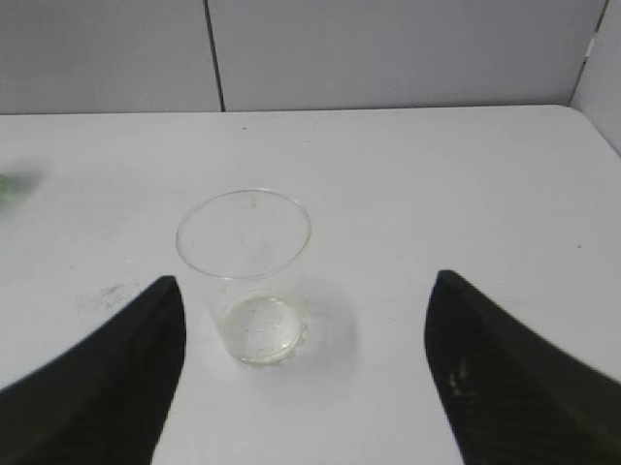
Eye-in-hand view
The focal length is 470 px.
[request] By what amount is the point at (87, 64) deeper than the point at (451, 355)?
A: 15.9 in
B: 121.9 in
C: 61.8 in
D: 31.4 in
[reply] A
[request] Quick one: the point at (127, 209) or the point at (419, 90), which is farther out from the camera?
A: the point at (127, 209)
B: the point at (419, 90)
[reply] B
[request] What's the camera's distance to the point at (443, 131)?
A: 19.5 in
B: 9.9 in
[reply] A
[request] i need the depth for the point at (219, 161)
A: 5.5 in
B: 10.1 in
C: 18.4 in
[reply] C
[request] Report the depth value at the point at (326, 48).
A: 37.7 in
B: 19.6 in
[reply] B
[request] Estimate how far the point at (87, 64) lies from the point at (326, 48) in the physical scene.
A: 10.0 in
B: 16.5 in
[reply] A
[request] Please estimate how far the point at (451, 355) lies from the point at (219, 161).
A: 9.5 in
B: 5.9 in
C: 24.8 in
D: 15.3 in
[reply] D
[request] Between the point at (127, 209) and the point at (419, 90), what's the distance?
A: 13.0 in
B: 19.7 in
[reply] A
